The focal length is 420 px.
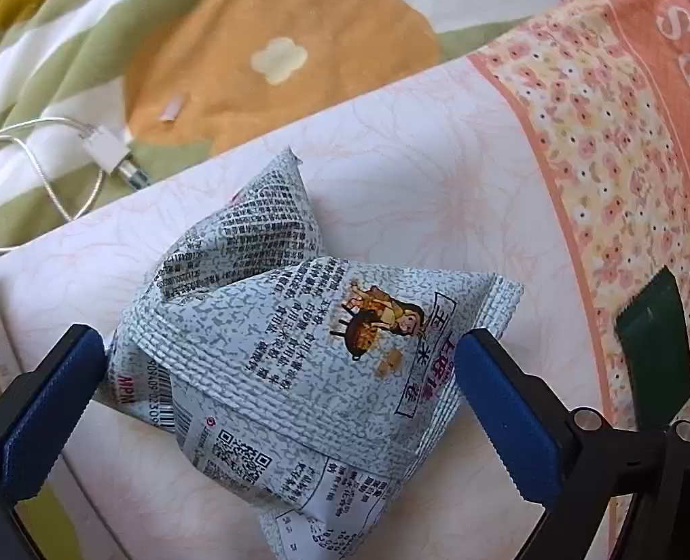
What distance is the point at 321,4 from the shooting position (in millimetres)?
327

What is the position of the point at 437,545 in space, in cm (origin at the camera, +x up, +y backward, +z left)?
(-12.8, -16.8, -4.9)

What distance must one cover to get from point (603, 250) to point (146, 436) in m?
0.216

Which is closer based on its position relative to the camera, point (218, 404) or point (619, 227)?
point (218, 404)

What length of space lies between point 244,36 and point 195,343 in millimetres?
322

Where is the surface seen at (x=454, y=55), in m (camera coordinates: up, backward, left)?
(0.205, -0.345, -0.110)

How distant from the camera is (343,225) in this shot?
15.7cm

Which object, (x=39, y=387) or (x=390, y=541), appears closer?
(x=39, y=387)

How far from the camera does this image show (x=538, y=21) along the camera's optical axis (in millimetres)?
182

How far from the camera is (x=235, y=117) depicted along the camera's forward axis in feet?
1.074

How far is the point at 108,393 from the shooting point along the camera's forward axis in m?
0.102

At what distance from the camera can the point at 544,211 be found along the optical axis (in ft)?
0.545

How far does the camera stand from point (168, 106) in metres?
0.317

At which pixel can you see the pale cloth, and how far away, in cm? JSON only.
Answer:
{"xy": [417, 176], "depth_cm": 16.0}

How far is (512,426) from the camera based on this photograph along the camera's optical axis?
8.1 centimetres

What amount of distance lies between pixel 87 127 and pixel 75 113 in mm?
19

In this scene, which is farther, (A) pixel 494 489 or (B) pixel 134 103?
(B) pixel 134 103

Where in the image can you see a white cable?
[107,149]

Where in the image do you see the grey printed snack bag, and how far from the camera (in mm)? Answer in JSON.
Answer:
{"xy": [315, 373], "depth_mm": 107}
